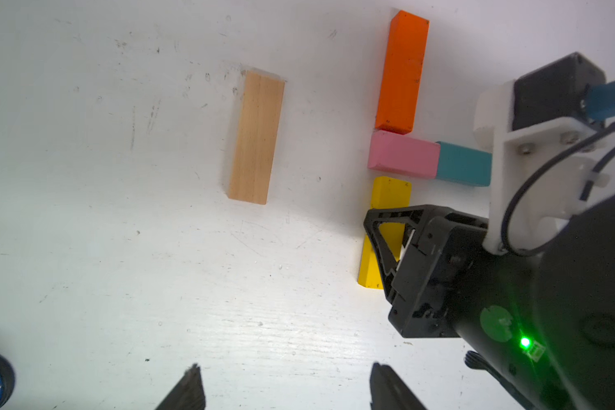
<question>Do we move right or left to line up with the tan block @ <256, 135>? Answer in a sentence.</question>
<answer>To line up with the tan block @ <256, 135>, the gripper must shift left.</answer>
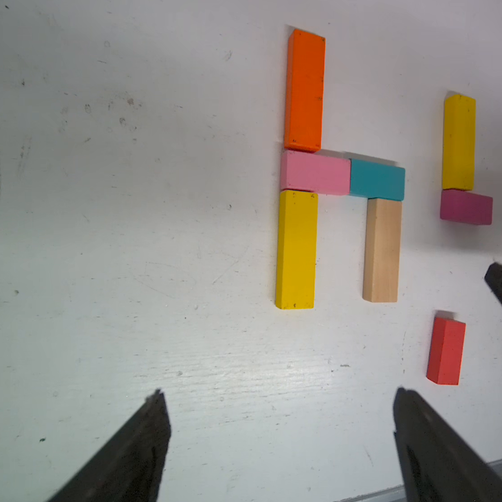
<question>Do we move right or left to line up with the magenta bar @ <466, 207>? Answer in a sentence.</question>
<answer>To line up with the magenta bar @ <466, 207>, the gripper must shift right.</answer>
